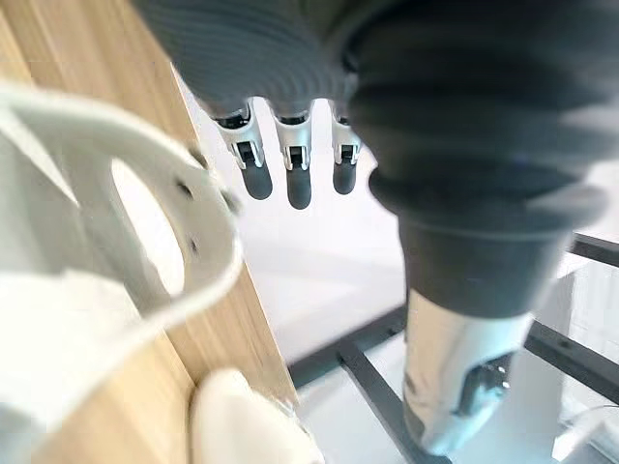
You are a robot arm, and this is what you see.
farther object (point x=399, y=38 | point x=144, y=348)	point x=144, y=348
camera-to-point x=37, y=264 distance (centimetres)	10.0
point x=547, y=63 z distance from camera (centimetres)	4.1
sensor-to-point x=449, y=338 distance (centimetres)	7.0
dist point x=449, y=338 to point x=547, y=63 (centimetres)	5.7
estimated depth of point x=94, y=110 (centimetres)	13.1
Distance (point x=94, y=110, point x=156, y=253) (centimetres)	7.5
viewer distance to point x=156, y=253 (centimetres)	16.4
